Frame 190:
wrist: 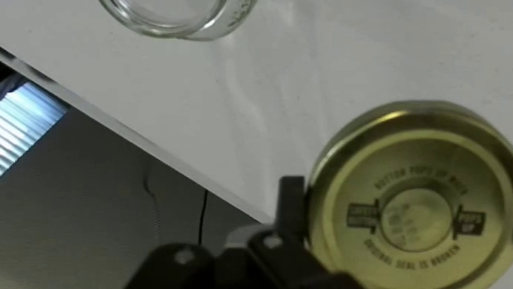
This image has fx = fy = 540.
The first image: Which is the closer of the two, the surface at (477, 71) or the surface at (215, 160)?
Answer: the surface at (477, 71)
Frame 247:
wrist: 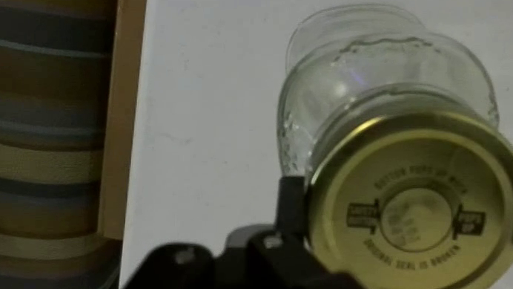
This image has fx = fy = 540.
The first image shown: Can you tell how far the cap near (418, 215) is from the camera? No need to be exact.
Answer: roughly 0.16 m
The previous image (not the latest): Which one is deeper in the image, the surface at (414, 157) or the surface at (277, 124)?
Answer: the surface at (277, 124)
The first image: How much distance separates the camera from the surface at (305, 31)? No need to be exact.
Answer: roughly 0.41 m
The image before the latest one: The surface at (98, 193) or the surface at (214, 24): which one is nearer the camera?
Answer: the surface at (214, 24)
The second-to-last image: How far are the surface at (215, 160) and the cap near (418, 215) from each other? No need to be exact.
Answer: roughly 0.33 m
